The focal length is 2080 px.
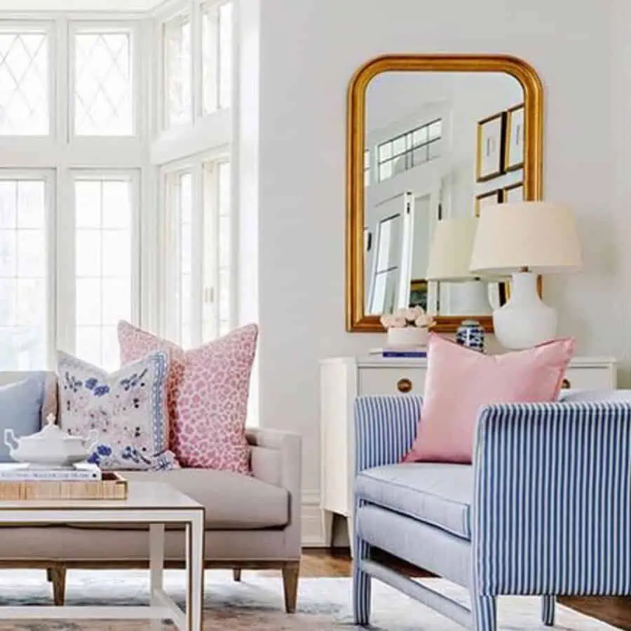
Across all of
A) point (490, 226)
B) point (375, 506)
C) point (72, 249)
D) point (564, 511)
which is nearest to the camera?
point (564, 511)

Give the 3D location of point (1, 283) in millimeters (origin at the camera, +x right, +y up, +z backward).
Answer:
(-1541, 156, -10179)

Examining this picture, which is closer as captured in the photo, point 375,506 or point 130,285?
point 375,506

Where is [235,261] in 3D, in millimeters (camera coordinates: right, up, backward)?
(-359, 240, -9280)

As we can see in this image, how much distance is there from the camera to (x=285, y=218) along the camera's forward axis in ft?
28.8

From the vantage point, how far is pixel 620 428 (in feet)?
16.0

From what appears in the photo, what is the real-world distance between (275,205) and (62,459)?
3567mm

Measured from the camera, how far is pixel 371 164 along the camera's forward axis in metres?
8.80

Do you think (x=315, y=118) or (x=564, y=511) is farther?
(x=315, y=118)

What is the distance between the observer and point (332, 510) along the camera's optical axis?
8.40 m

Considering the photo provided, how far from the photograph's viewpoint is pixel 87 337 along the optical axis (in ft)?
33.4

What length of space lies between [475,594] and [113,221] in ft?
19.0

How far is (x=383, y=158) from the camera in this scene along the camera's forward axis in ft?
28.8

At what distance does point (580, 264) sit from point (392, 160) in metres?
1.08

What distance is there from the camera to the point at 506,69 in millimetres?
8906

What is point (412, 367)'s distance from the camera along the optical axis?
8.14 metres

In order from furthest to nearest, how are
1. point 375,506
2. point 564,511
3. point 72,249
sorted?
point 72,249 > point 375,506 > point 564,511

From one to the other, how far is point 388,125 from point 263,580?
7.69 feet

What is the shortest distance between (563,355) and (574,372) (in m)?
2.22

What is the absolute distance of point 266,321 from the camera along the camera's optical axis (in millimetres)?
8735

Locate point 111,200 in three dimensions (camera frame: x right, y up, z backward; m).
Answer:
(-1.01, 0.57, -10.28)

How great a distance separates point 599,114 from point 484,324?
3.41 feet

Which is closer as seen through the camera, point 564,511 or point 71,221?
point 564,511
